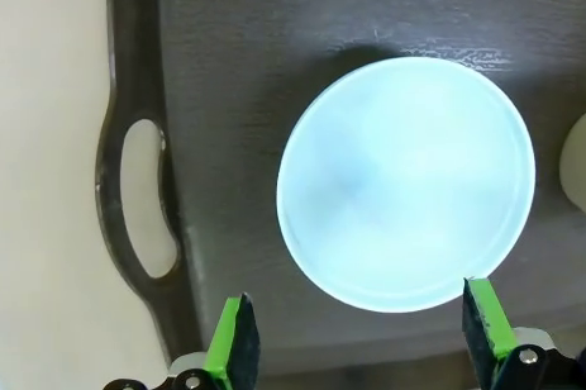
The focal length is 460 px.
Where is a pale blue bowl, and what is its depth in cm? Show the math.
Location: (408, 179)
Endpoints: (294, 257), (515, 109)
Span in the image = sqrt((515 - 294)**2 + (257 - 109)**2) = 266 px
True span ~ 11.3 cm
Depth = focal length * true span / span in the image = 460 * 11.3 / 266 = 19.5 cm
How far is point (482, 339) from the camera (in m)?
0.106
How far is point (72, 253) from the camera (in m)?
0.233
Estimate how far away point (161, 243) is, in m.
0.229
